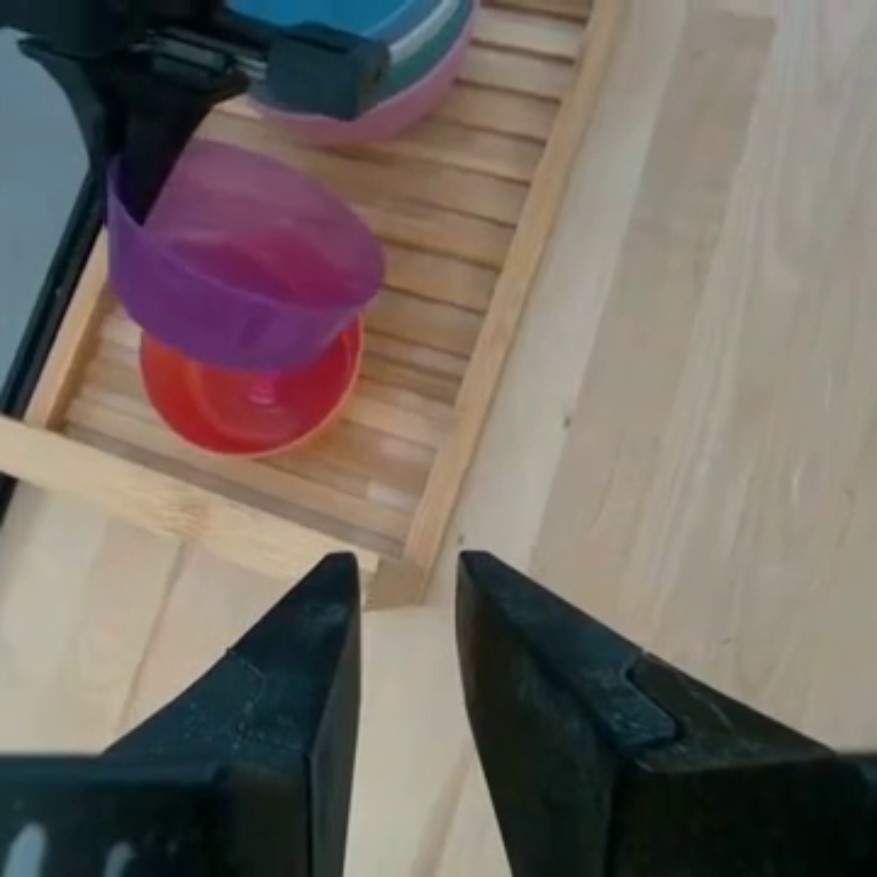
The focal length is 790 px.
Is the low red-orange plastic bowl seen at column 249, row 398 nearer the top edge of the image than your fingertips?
yes
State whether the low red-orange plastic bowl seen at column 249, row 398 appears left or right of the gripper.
left
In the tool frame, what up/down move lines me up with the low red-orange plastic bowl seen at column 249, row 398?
down by 0.070 meters
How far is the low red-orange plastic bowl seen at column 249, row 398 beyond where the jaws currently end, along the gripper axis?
around 0.327 meters
